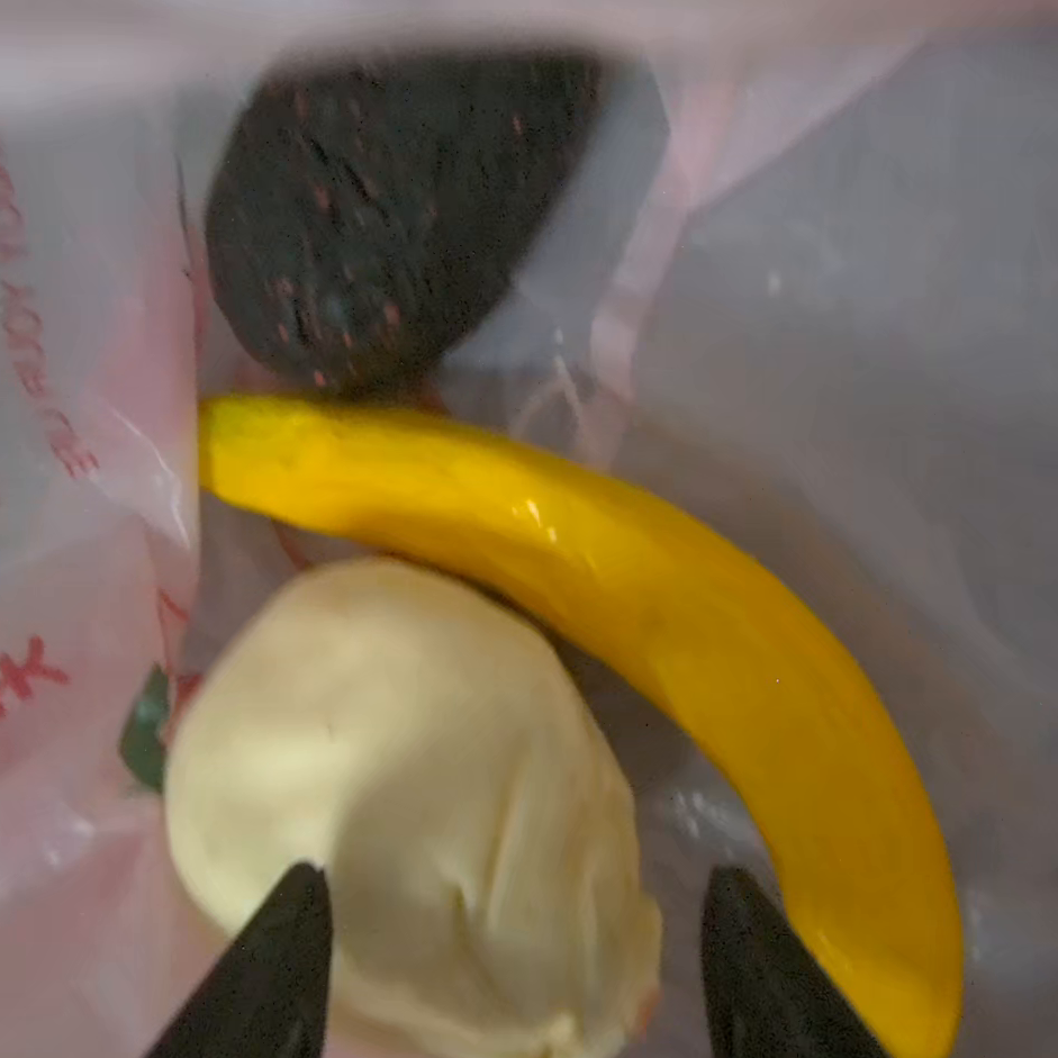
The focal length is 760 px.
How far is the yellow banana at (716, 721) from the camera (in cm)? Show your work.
Real size ≈ 13.7 cm
Edges: (341, 407), (959, 925)
Size in the image = √((959 - 341)² + (925 - 407)²) = 806 px
Depth = focal length × real size / size in the image = 760 × 13.7 / 806 = 12.9 cm
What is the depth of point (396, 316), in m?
0.136
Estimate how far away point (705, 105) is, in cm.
15.3
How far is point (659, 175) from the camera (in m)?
0.155
